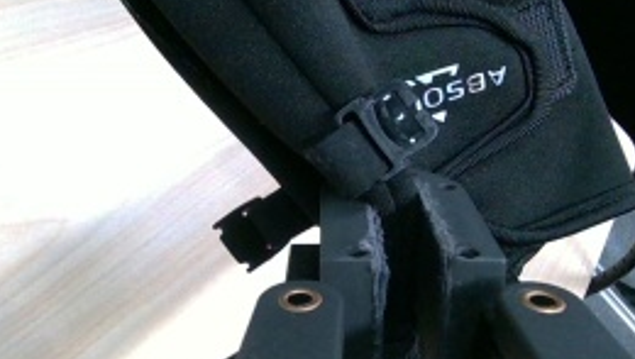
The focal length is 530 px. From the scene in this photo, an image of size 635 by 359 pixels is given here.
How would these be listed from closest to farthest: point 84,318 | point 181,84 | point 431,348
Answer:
point 431,348 < point 84,318 < point 181,84

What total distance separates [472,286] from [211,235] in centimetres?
19.5

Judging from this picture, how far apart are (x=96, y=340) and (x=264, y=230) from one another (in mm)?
129

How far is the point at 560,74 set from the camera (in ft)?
0.426

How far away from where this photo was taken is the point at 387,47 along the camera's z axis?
0.350 feet

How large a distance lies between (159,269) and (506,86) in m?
0.173

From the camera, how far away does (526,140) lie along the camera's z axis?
130 millimetres

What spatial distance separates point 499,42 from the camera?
0.403 feet

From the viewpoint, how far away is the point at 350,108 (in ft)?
0.309

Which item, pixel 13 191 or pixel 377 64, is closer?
pixel 377 64

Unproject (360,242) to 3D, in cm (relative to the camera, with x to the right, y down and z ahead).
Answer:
(0.7, 1.0, 8.3)

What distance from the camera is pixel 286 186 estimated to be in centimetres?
11.0

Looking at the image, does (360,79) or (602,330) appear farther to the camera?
(360,79)

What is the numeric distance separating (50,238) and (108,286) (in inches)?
1.23

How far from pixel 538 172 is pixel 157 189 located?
0.592 ft

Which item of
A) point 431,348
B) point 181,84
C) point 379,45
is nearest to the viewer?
point 431,348

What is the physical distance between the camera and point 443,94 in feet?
0.380

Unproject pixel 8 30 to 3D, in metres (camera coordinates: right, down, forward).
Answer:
(-0.148, -0.072, 0.261)

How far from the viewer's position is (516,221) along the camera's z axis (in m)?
0.136

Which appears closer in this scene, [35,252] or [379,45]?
[379,45]

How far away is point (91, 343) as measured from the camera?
0.212 m

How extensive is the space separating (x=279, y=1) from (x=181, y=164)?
7.43 inches

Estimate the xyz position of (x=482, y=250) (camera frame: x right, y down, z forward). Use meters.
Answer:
(0.025, 0.011, 0.078)
